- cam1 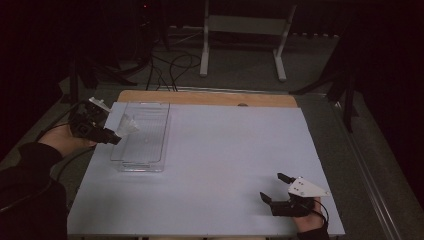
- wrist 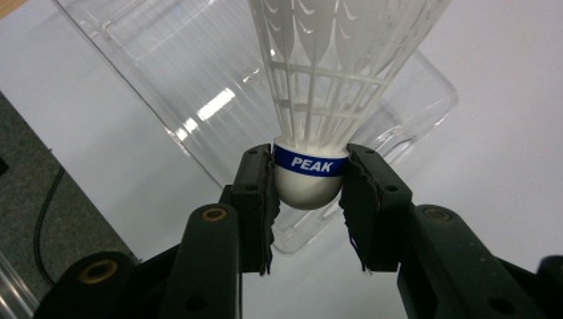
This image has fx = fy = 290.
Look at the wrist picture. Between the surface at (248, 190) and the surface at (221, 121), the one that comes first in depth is the surface at (248, 190).
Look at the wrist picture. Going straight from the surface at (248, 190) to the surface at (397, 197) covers 4 centimetres.
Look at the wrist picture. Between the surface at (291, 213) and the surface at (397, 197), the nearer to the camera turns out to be the surface at (397, 197).
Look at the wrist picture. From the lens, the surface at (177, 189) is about 25 centimetres away.
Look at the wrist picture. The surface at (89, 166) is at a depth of 25 centimetres.
